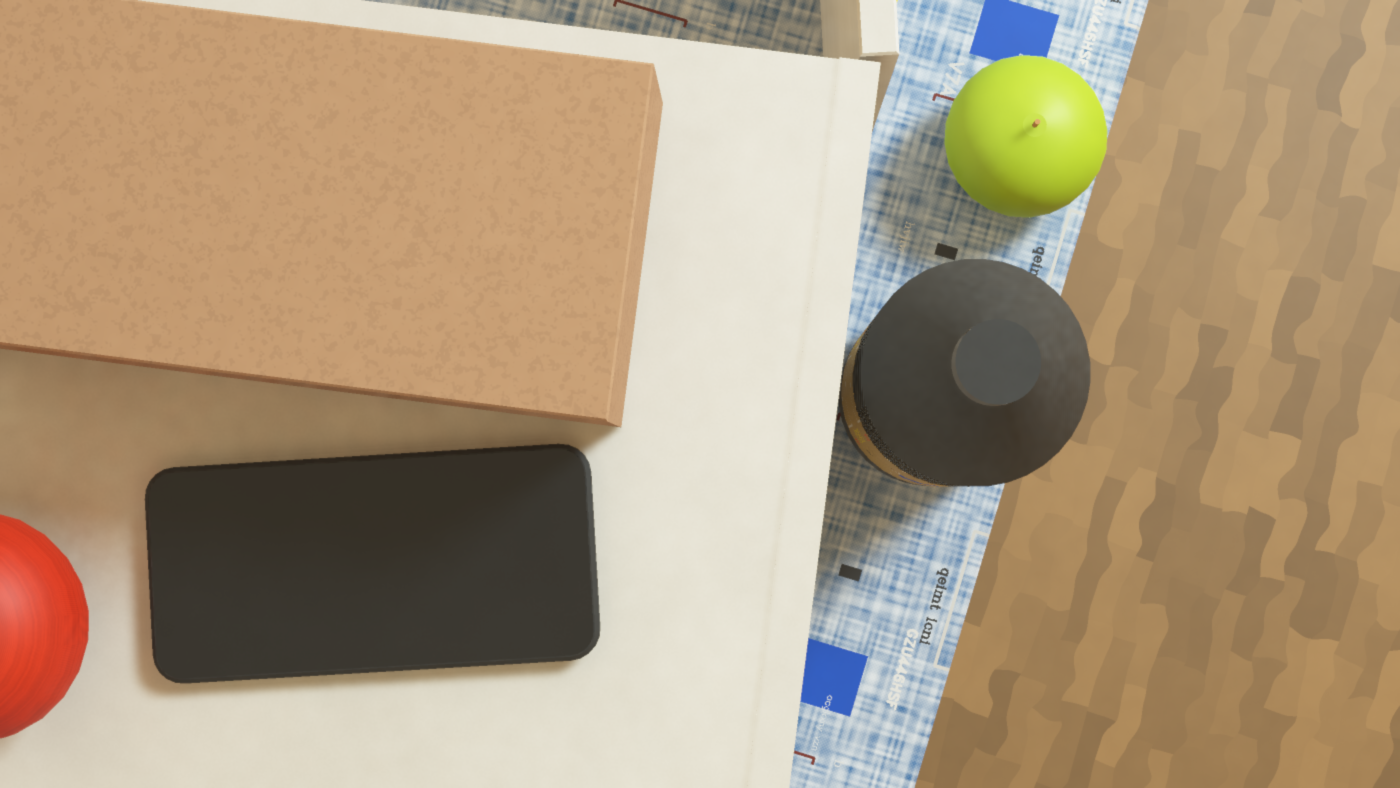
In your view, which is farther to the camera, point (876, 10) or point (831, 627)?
point (831, 627)

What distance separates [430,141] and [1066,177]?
0.41m

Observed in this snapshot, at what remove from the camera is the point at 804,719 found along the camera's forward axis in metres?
1.10

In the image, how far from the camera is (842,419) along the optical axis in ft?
3.60

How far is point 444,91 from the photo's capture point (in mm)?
729

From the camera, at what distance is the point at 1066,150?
41.05 inches

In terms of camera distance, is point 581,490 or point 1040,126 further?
point 1040,126

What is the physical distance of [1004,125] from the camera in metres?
1.04

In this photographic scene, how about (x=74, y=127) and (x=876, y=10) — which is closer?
(x=74, y=127)

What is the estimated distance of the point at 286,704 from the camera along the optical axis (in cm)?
80.0

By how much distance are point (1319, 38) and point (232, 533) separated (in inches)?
51.73

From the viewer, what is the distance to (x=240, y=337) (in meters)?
0.73

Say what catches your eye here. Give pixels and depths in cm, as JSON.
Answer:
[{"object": "bottle", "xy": [966, 377], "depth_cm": 79.6}]

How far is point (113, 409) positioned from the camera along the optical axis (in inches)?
31.72

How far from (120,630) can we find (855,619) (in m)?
0.41

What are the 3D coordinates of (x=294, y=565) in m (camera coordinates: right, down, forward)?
(-0.142, 0.060, 0.794)

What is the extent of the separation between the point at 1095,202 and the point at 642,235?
3.756ft

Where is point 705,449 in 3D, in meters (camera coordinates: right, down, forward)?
(0.002, 0.020, 0.800)
